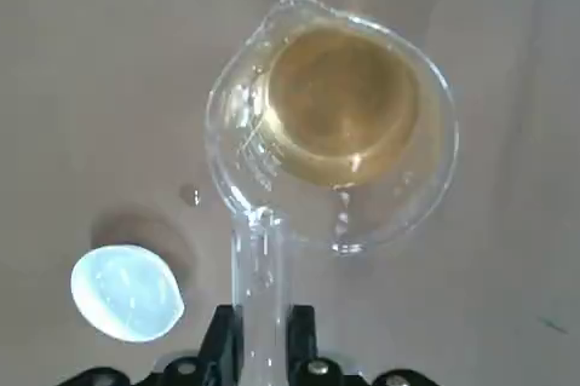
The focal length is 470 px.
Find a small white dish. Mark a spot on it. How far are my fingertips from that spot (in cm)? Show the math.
Where the fingertips would meet: pixel (266, 330), depth: about 15.6 cm
Small white dish: pixel (126, 293), depth: about 27.8 cm
Ahead = object depth - fingertip depth = 27.8 - 15.6 = 12.2 cm
Right of the fingertips: about -8.9 cm
Down from the fingertips: about 1.8 cm
Total distance = sqrt(ahead^2 + right^2 + down^2) = sqrt(12.2^2 + (-8.9)^2 + 1.8^2) = 15.2 cm
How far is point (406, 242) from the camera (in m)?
0.27
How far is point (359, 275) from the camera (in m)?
0.28
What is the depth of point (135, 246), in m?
0.29
